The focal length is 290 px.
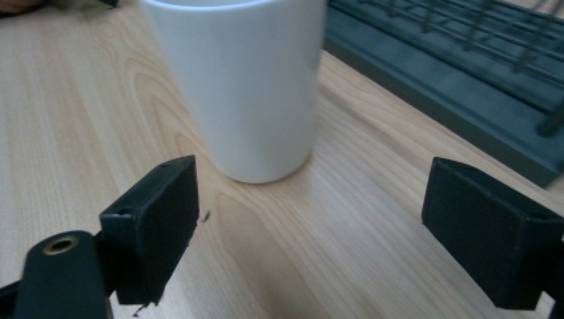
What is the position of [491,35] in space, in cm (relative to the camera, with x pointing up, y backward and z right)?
(8.5, -19.7, 14.4)

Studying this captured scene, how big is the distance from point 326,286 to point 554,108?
6.32 inches

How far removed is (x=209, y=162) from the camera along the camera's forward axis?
0.180 m

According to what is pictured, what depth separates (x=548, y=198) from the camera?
0.153 meters

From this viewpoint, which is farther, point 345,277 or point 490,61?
point 490,61

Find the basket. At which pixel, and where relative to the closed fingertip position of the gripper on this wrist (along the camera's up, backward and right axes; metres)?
(459, 73), offset (0.063, -0.076, 0.108)

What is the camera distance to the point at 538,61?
7.05 inches

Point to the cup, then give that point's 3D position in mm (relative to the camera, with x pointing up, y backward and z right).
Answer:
(246,80), at (30, -109, -13)

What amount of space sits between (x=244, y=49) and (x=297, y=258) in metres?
0.097

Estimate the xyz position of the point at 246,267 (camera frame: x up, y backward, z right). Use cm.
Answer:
(-5.2, -13.9, -1.7)

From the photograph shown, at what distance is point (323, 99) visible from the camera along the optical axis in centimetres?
21.2

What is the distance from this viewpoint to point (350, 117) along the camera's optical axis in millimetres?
198

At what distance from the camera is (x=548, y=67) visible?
0.579ft

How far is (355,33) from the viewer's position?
0.757 ft

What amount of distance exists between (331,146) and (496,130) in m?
0.094

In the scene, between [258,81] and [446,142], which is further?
[446,142]

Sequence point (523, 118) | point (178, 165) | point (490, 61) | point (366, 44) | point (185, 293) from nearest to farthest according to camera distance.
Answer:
point (178, 165), point (185, 293), point (523, 118), point (490, 61), point (366, 44)

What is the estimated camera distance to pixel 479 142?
0.173 metres

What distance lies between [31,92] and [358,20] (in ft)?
0.909
